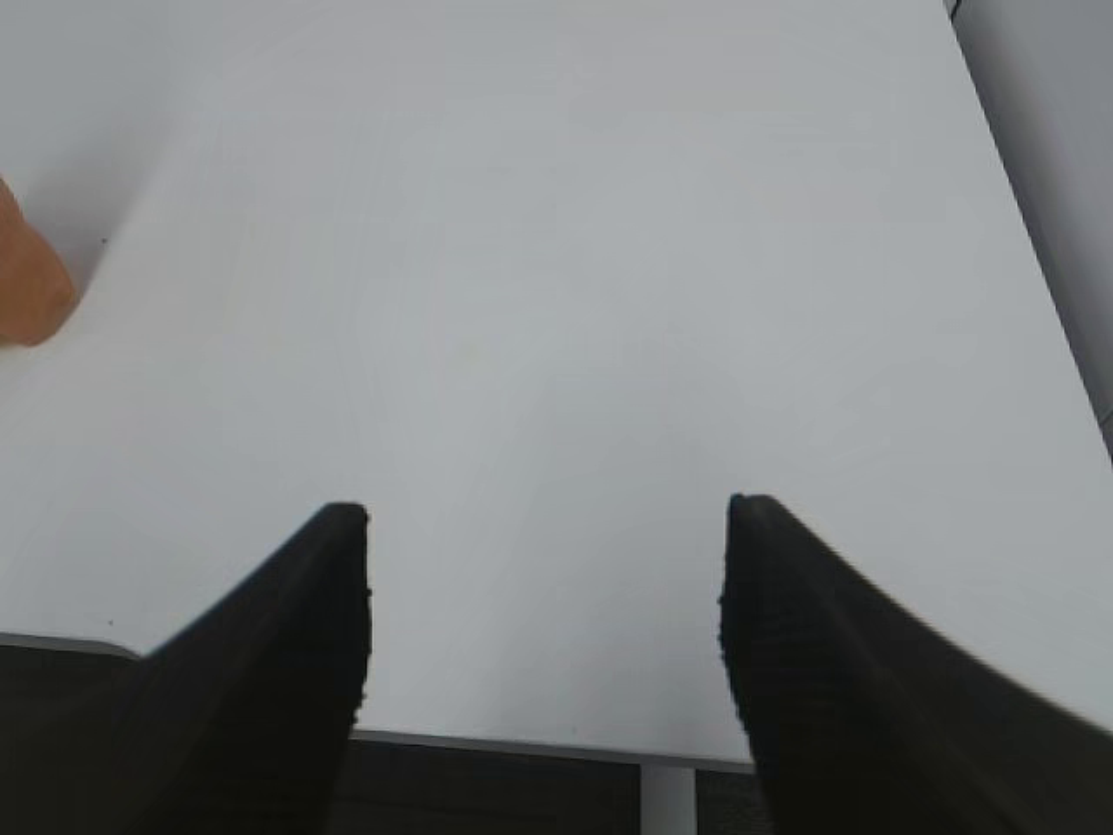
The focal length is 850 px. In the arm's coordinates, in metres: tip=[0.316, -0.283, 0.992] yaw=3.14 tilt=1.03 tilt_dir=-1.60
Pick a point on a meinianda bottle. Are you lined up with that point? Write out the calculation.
Meinianda bottle: pixel (26, 279)
Where the gripper would land if lowered straight down: (512, 817)
Offset right in the image ~ -0.231 m
Offset up in the image ~ 0.228 m
Image right, in the arm's axes = (cos(yaw), sin(yaw)) = (cos(3.14), sin(3.14)) = (-1.000, 0.002)
Image up, in the arm's axes = (-sin(yaw), cos(yaw)) = (-0.002, -1.000)
Move = offset right * image right + offset up * image up = -0.231 * (-1.000, 0.002) + 0.228 * (-0.002, -1.000) = (0.231, -0.228) m
Goal = tip + move = (0.316, -0.283) + (0.231, -0.228) = (0.547, -0.511) m
Length of the move = sqrt(0.231**2 + (-0.228)**2) = 0.325 m
Lined up (within 0.02 m)? 0.325 >= 0.02, so no
